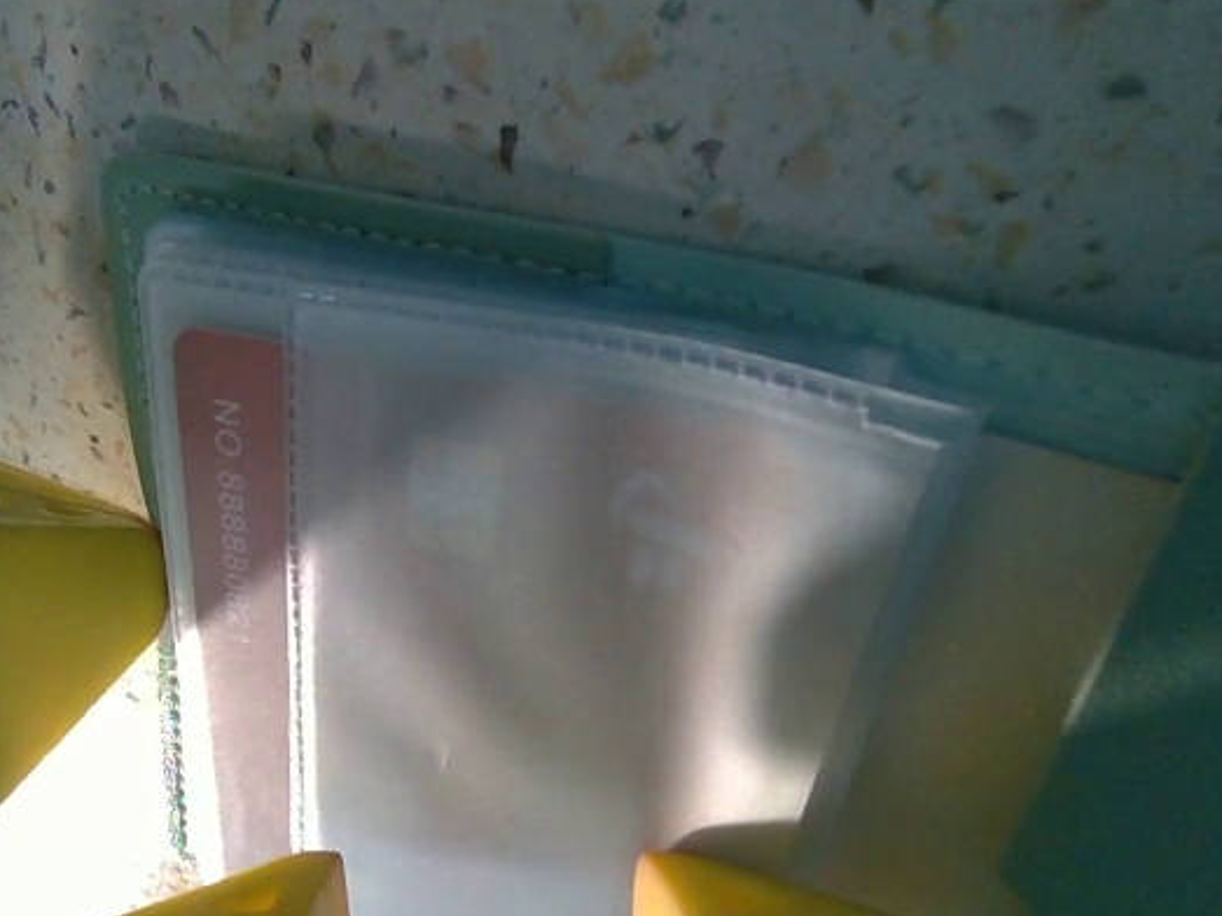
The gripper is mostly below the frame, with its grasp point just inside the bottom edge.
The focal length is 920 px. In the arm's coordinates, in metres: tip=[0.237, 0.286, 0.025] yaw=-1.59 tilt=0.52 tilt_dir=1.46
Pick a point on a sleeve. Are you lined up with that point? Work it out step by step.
Sleeve: pixel (618, 692)
Going straight down, the gripper lands at: (514, 871)
Offset right in the image ≈ 0.010 m
Offset up in the image ≈ 0.025 m
Image right, in the arm's axes = (cos(yaw), sin(yaw)) = (cos(-1.59), sin(-1.59)) = (-0.019, -1.000)
Image up, in the arm's axes = (-sin(yaw), cos(yaw)) = (1.000, -0.019)
Move = offset right × image right + offset up × image up = 0.010 × (-0.019, -1.000) + 0.025 × (1.000, -0.019) = (0.025, -0.010) m
Goal = tip + move = (0.237, 0.286) + (0.025, -0.010) = (0.262, 0.276) m
Length of the move = √(0.025² + (-0.010)²) = 0.027 m
Lined up (within 0.02 m)? 0.027 ≥ 0.02, so no
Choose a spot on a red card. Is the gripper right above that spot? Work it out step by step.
Red card: pixel (232, 573)
Going straight down, the gripper lands at: (514, 871)
Offset right in the image ≈ -0.033 m
Offset up in the image ≈ 0.029 m
Image right, in the arm's axes = (cos(yaw), sin(yaw)) = (cos(-1.59), sin(-1.59)) = (-0.019, -1.000)
Image up, in the arm's axes = (-sin(yaw), cos(yaw)) = (1.000, -0.019)
Move = offset right × image right + offset up × image up = -0.033 × (-0.019, -1.000) + 0.029 × (1.000, -0.019) = (0.030, 0.032) m
Goal = tip + move = (0.237, 0.286) + (0.030, 0.032) = (0.267, 0.318) m
Length of the move = √(0.030² + 0.032²) = 0.044 m
Lined up (within 0.02 m)? 0.044 ≥ 0.02, so no
